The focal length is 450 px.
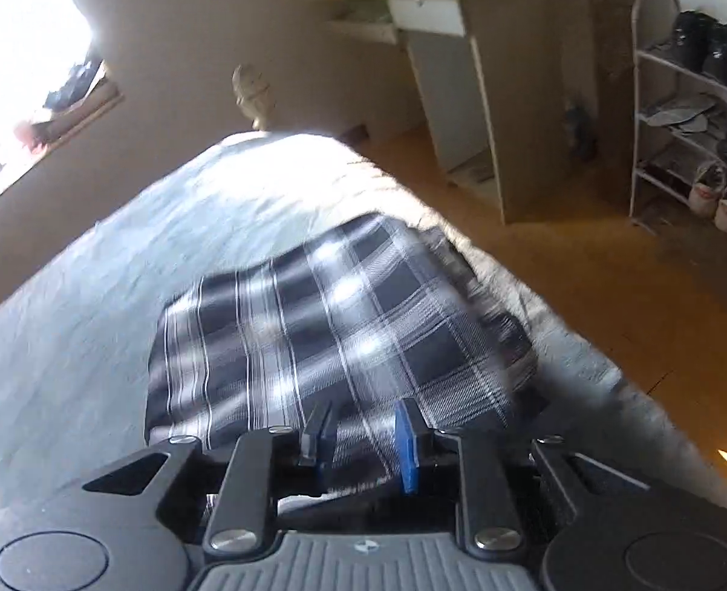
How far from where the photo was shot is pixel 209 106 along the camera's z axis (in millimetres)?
1341

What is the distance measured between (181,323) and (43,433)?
380mm

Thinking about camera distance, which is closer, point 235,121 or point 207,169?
point 207,169

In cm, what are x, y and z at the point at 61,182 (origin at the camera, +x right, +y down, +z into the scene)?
(-103.7, -39.1, 127.5)

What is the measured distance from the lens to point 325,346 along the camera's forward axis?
0.269 m

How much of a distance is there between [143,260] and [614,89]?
1057 mm

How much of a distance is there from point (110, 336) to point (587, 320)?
2.957ft

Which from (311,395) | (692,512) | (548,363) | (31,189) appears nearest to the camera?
(692,512)

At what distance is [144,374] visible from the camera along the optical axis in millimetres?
486

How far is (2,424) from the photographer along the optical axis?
53.5 centimetres

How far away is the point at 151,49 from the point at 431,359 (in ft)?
4.631

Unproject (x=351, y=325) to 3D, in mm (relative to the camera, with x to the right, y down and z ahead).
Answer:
(-7, 18, 275)

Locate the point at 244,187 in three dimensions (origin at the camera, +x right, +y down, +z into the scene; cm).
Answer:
(-19.6, -17.8, 71.3)

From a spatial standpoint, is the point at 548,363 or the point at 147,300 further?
the point at 147,300

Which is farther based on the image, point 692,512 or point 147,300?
point 147,300

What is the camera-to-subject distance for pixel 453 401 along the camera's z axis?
22.4cm

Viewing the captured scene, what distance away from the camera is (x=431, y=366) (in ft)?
0.783

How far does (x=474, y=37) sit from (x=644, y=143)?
467mm

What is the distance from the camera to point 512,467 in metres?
0.076

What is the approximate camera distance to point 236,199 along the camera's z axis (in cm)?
69.1

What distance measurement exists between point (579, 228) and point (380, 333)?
3.252 ft

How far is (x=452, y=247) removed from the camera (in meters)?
0.301

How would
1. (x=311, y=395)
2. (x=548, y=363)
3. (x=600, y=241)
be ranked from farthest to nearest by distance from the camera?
(x=600, y=241) > (x=548, y=363) > (x=311, y=395)
